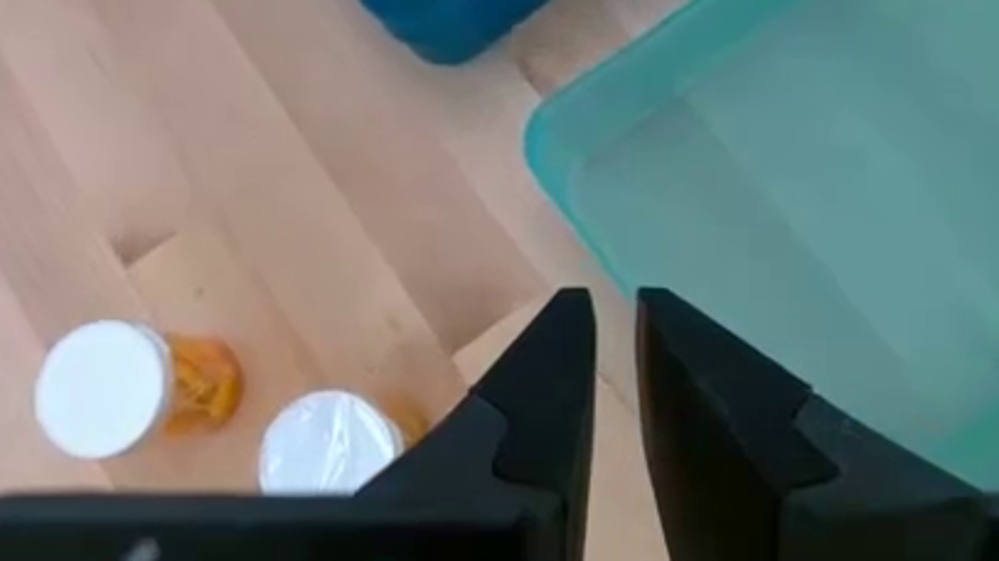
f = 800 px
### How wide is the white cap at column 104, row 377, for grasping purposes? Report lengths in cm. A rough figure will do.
5 cm.

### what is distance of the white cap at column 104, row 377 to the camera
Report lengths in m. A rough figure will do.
0.26 m.

